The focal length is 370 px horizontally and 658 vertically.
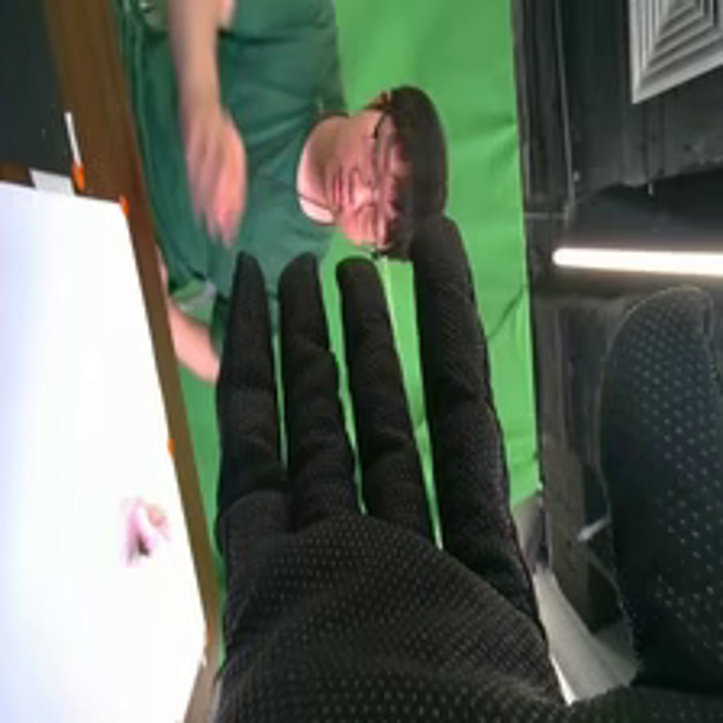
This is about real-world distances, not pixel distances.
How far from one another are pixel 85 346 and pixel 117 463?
6.0 centimetres

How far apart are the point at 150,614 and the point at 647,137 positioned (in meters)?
2.513

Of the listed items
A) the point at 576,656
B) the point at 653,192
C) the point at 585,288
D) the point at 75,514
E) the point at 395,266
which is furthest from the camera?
the point at 576,656

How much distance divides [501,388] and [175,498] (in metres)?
1.345

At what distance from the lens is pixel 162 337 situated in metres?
0.425

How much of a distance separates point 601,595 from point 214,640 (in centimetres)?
358.5

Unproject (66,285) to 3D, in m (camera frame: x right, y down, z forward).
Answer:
(-0.228, -0.032, 0.276)

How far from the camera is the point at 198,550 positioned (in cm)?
44.1

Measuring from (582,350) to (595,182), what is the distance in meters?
0.663

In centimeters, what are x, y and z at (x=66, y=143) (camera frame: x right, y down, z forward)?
(-24.7, -10.0, 29.8)

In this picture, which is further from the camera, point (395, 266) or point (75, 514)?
point (395, 266)

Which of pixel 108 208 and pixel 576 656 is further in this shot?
pixel 576 656

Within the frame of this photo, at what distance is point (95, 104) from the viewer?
347 millimetres

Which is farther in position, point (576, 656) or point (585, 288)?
point (576, 656)

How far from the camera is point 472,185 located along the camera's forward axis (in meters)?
1.428

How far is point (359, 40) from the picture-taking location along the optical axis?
51.21 inches

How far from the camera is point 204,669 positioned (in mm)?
413

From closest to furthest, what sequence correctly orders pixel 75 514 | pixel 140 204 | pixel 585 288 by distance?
pixel 75 514 → pixel 140 204 → pixel 585 288

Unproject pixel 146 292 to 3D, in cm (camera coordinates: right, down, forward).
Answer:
(-24.0, -4.1, 39.8)

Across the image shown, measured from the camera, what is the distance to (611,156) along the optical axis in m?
2.200

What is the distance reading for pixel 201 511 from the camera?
18.47 inches

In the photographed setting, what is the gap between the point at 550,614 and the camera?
341.9 cm

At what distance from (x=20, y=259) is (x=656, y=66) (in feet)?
7.584
